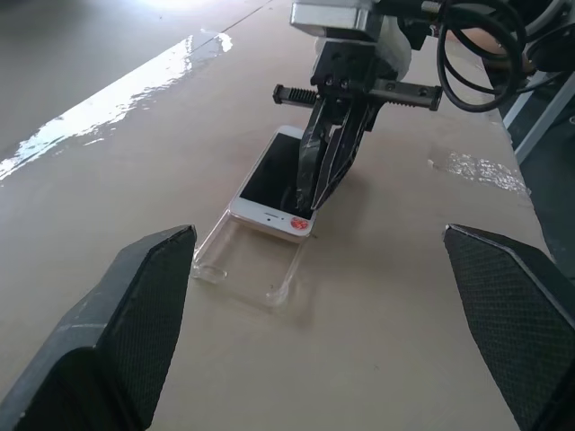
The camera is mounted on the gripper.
**Tell me how far it is between the spot at <508, 180> and the spot at <361, 121>. Answer in cm. Answer in JSON.**
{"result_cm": 18.6}

**How far from the camera would you say the spot at <128, 123> is, in cm? Answer in JSON.**
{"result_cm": 27.9}

**Tell me how far into the scene the spot at <361, 121> sits, measured from the camera. Answer in cm. Answer in JSON.**
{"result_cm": 21.4}

**Is the spot at <130, 53> farther from the camera than the spot at <225, 241>? Answer in JSON.**
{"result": true}

**Estimate the camera's range to the spot at <508, 180>. Answer in cm. Answer in JSON.**
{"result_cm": 31.6}

**Would you say the spot at <190, 175> is behind the spot at <473, 305>, depth-wise, from the camera's view? Answer in JSON.**
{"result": true}

